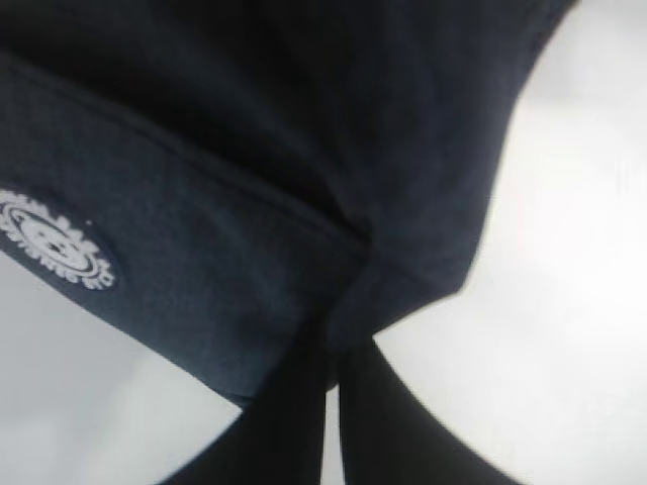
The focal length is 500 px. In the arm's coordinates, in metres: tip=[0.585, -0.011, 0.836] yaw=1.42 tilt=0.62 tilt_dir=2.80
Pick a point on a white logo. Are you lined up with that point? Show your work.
White logo: at (51, 241)
Spot straight below the gripper: (304, 363)
Offset right in the picture ≈ -0.067 m
Offset up in the picture ≈ 0.029 m
Picture right, in the arm's axes = (cos(yaw), sin(yaw)) = (cos(1.42), sin(1.42)) = (0.150, 0.989)
Picture up, in the arm's axes = (-sin(yaw), cos(yaw)) = (-0.989, 0.150)
Move = offset right × picture right + offset up × picture up = -0.067 × (0.150, 0.989) + 0.029 × (-0.989, 0.150) = (-0.039, -0.062) m
Target = tip + move = (0.585, -0.011) + (-0.039, -0.062) = (0.546, -0.073) m
Length of the move = √((-0.039)² + (-0.062)²) = 0.073 m
Lined up (within 0.02 m)? 0.073 ≥ 0.02, so no
